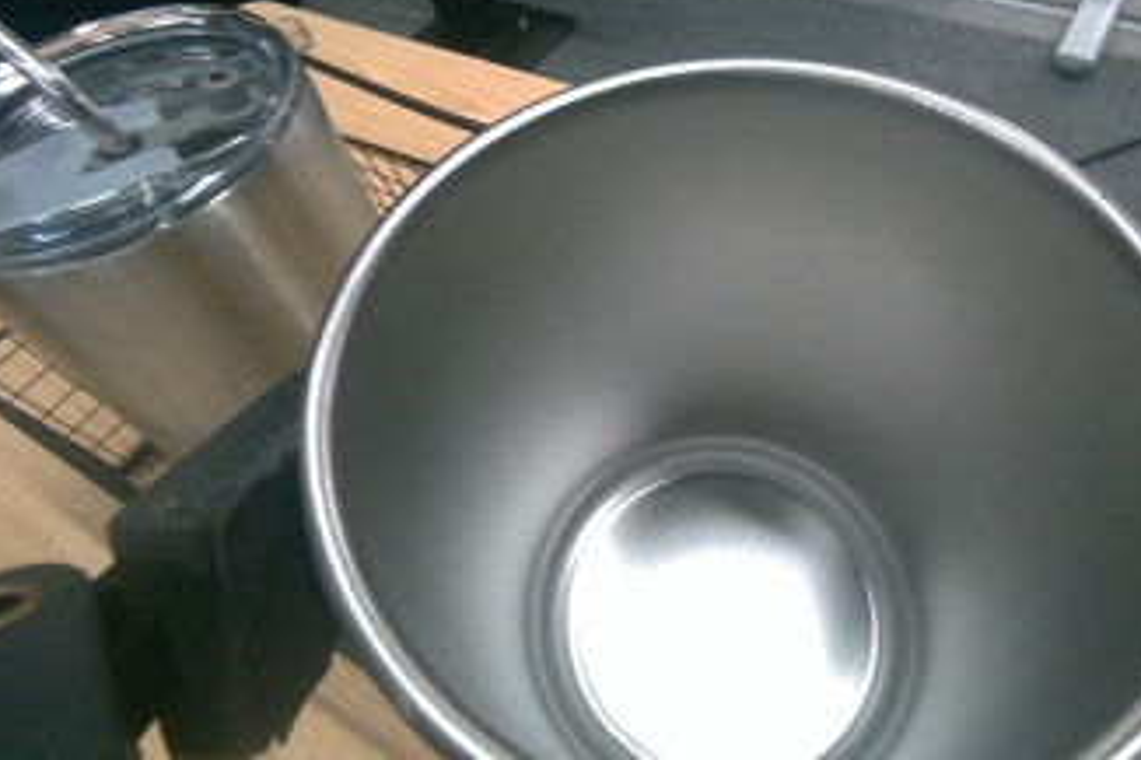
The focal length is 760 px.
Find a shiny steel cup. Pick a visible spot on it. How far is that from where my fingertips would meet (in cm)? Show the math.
Where the fingertips would meet: at (731, 383), depth ≈ 11.2 cm
Shiny steel cup: at (159, 257), depth ≈ 15.5 cm
Forward = object depth - fingertip depth = 15.5 - 11.2 = 4.3 cm
Right of the fingertips ≈ -11.3 cm
Down from the fingertips ≈ -2.3 cm
Total distance = √(forward² + right² + down²) = √(4.3² + (-11.3)² + (-2.3)²) = 12.3 cm
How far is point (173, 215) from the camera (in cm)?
15.4
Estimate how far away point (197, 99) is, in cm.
17.4
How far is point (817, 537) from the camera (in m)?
0.109
